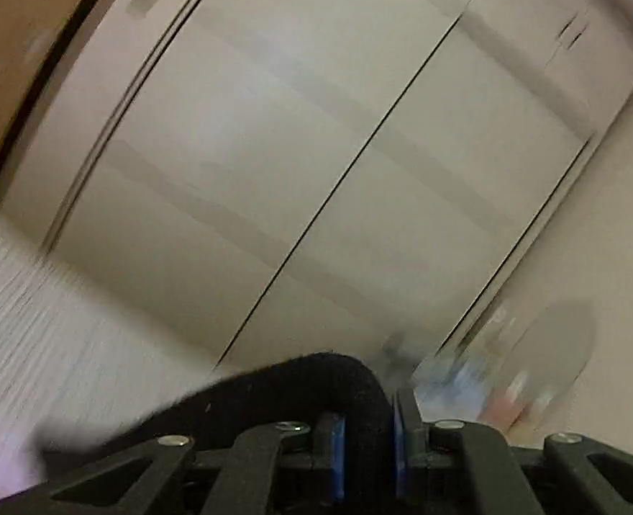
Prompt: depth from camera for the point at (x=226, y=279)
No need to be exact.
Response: 215 centimetres

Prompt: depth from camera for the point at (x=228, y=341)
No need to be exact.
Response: 223 centimetres

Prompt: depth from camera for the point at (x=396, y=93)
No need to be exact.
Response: 204 centimetres

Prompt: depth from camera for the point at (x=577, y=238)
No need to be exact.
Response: 206 centimetres

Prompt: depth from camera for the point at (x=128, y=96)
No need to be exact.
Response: 187 centimetres

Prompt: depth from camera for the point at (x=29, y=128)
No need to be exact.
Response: 183 centimetres

